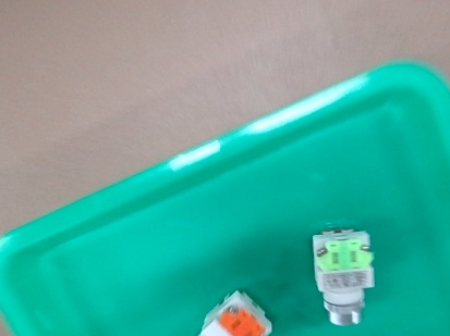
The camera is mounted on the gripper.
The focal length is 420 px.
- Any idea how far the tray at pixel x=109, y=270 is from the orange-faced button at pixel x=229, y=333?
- Close to 4.0 in.
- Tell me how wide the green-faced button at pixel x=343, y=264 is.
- I'd put it at 1.5 in.
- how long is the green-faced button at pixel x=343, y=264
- It measures roughly 2.5 in.
